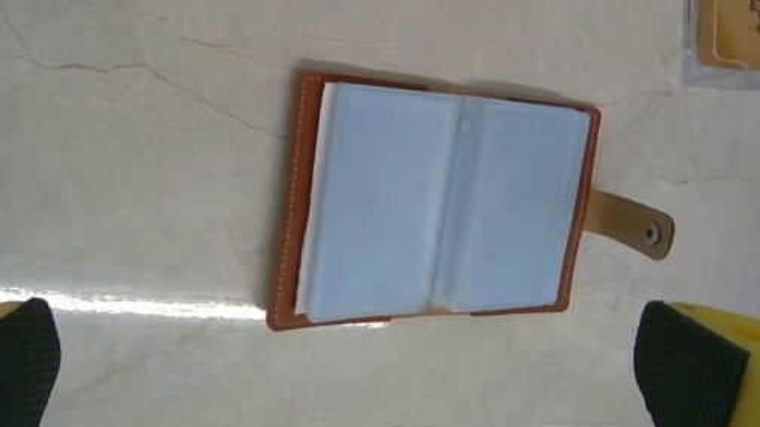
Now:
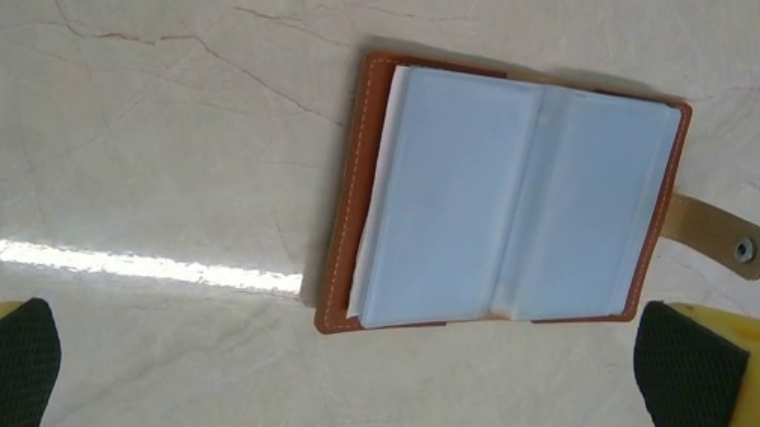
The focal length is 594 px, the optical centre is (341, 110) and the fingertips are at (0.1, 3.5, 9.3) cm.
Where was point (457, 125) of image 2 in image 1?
[384, 134]
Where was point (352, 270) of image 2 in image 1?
[297, 270]
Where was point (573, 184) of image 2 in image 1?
[497, 184]
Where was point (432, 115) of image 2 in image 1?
[360, 126]
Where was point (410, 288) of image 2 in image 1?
[353, 286]
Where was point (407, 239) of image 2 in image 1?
[346, 239]
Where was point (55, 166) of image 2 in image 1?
[21, 186]
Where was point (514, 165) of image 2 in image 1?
[440, 168]
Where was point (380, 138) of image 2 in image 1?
[315, 148]
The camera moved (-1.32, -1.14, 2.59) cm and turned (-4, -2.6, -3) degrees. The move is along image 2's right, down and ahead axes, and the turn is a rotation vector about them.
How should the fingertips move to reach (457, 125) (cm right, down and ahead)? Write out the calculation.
Same point in image 1: (384, 134)
Lens distortion: small
With the camera's turn undone = (384, 134) rotated by (4, 2.6, 3) degrees = (411, 95)
Parallax in x = 411 - 457 = -46 px
Pixels from centre = 411 - 341 = 70 px
Depth = (focal length * move right - pixels from centre * move ahead) / parallax = (594 * (-1.32) - 70 * 2.59) / (-46) = (-784.08 - 181.3) / (-46) = -965.38 / (-46) = 21.0 cm
Right of the camera = (x - centre x) * depth / focal length = (457 - 341) * 21.0 / 594 = 4.1 cm
Down from the camera = (y - centre y) * depth / focal length = (125 - 110) * 21.0 / 594 = 0.5 cm
From the fingertips = (right, down, depth) - fingertips = (4.1, 0.5, 21.0) - (0.1, 3.5, 9.3) = (4.0, -3.0, 11.7) cm
If I closed now, would that point be between the fingertips? no
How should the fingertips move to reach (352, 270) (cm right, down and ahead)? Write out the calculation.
Same point in image 1: (297, 270)
Lens distortion: small
With the camera's turn undone = (297, 270) rotated by (4, 2.6, 3) degrees = (317, 224)
Parallax in y = 224 - 270 = -46 px
Pixels from centre = 224 - 110 = 114 px
Depth = (focal length * move down - pixels from centre * move ahead) / parallax = (594 * (-1.14) - 114 * 2.59) / (-46) = (-677.16 - 295.26) / (-46) = -972.42 / (-46) = 21.1 cm
Right of the camera = (x - centre x) * depth / focal length = (352 - 341) * 21.1 / 594 = 0.4 cm
Down from the camera = (y - centre y) * depth / focal length = (270 - 110) * 21.1 / 594 = 5.7 cm
From the fingertips = (right, down, depth) - fingertips = (0.4, 5.7, 21.1) - (0.1, 3.5, 9.3) = (0.3, 2.2, 11.8) cm
If I closed now, would that point be between the fingertips? no
